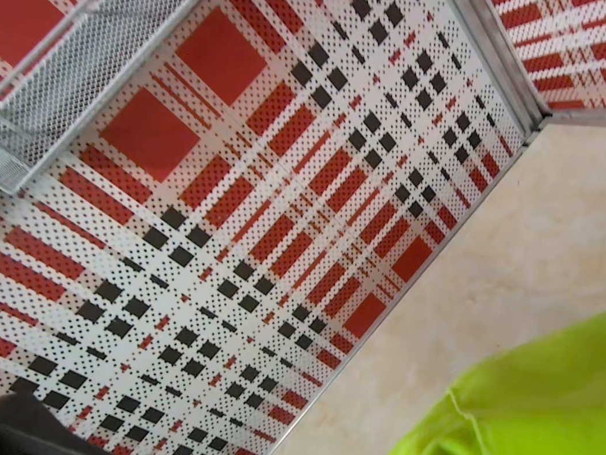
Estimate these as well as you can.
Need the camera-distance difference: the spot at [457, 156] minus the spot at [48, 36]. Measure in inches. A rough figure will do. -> Roughly 5 in
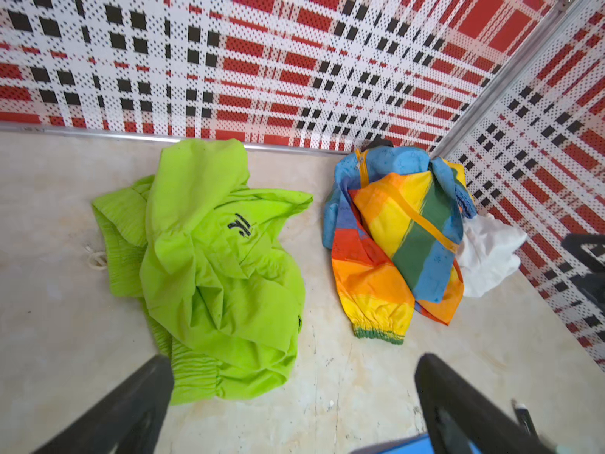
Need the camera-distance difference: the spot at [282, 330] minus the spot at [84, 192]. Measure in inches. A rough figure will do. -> Roughly -3 in
